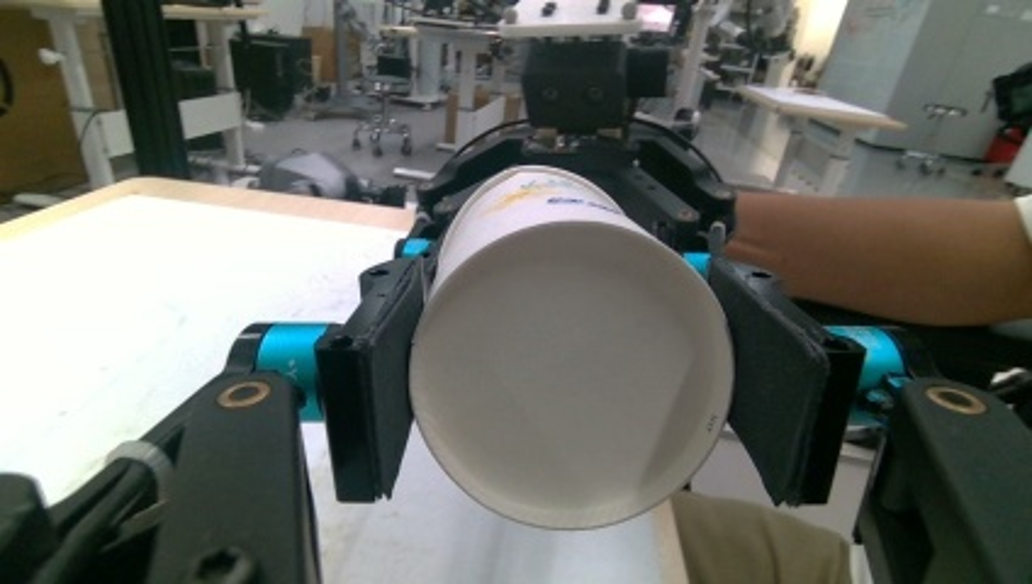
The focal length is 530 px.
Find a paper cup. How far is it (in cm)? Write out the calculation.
Location: (570, 373)
Opposite edges: (458, 482), (660, 244)
Span in pixels = √((660 - 458)² + (482 - 244)²) = 312 px
Actual span ≈ 4.9 cm
Depth = focal length × actual span / span in pixels = 530 × 4.9 / 312 = 8.3 cm
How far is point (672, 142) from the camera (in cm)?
22.7
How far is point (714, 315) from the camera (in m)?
0.080
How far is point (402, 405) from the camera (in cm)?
8.7
